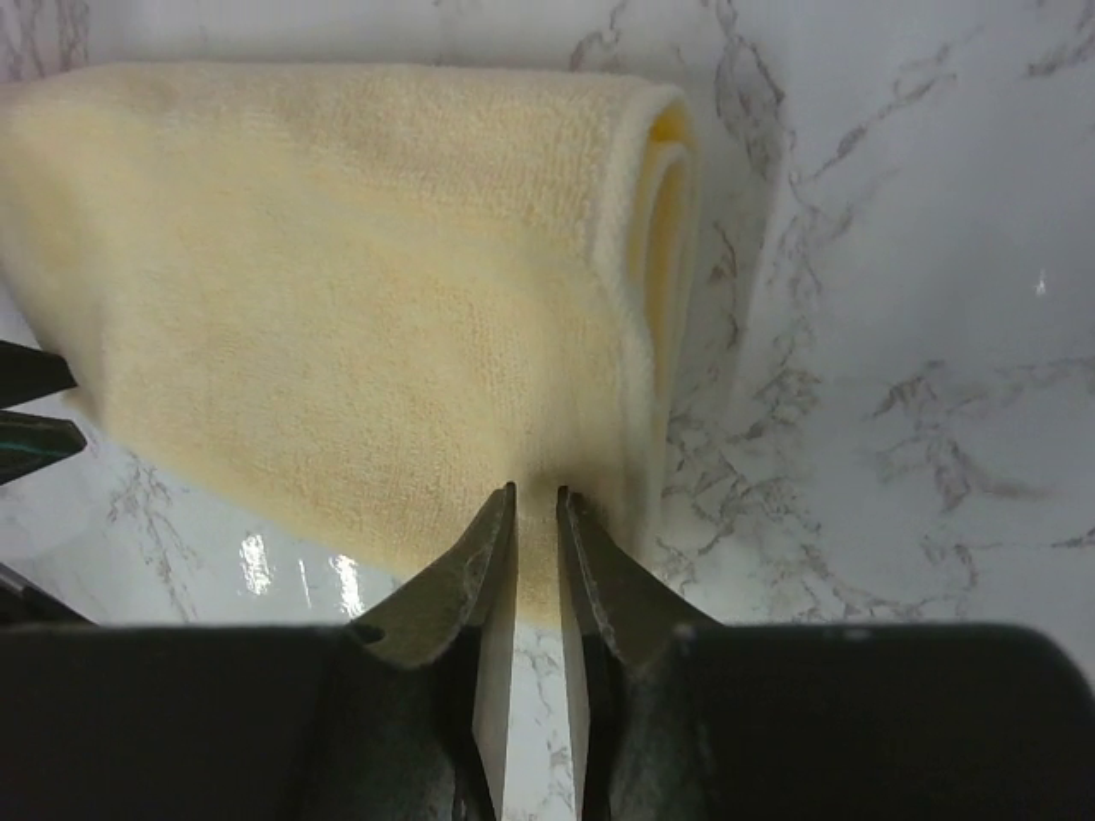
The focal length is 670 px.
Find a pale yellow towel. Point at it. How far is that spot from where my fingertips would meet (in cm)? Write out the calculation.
Where the fingertips would meet: at (535, 505), depth: about 14.9 cm
Pale yellow towel: at (360, 295), depth: about 16.0 cm
Forward = object depth - fingertip depth = 16.0 - 14.9 = 1.1 cm
Right of the fingertips: about -4.2 cm
Down from the fingertips: about -4.9 cm
Total distance = sqrt(forward^2 + right^2 + down^2) = sqrt(1.1^2 + (-4.2)^2 + (-4.9)^2) = 6.5 cm
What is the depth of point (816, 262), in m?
0.12
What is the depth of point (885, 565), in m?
0.13
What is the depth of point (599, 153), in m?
0.11
